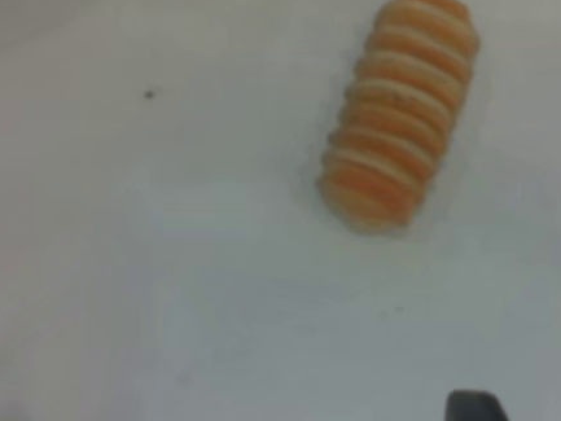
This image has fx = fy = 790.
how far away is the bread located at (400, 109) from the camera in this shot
16.5 inches.

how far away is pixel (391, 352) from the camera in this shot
16.0 inches.

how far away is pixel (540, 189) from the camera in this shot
17.3 inches.

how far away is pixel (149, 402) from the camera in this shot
16.0 inches.

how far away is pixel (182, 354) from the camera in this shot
16.3 inches.

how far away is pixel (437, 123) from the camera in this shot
16.6 inches.

